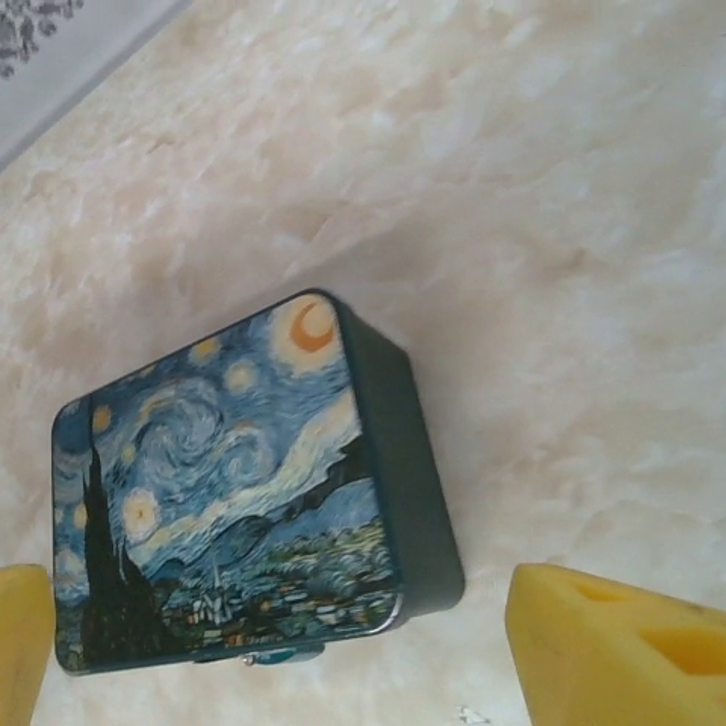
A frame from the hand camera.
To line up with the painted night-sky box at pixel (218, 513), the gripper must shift left.
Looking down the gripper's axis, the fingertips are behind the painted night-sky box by 11.9 cm.
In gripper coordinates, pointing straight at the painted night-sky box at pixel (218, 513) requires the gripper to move down.
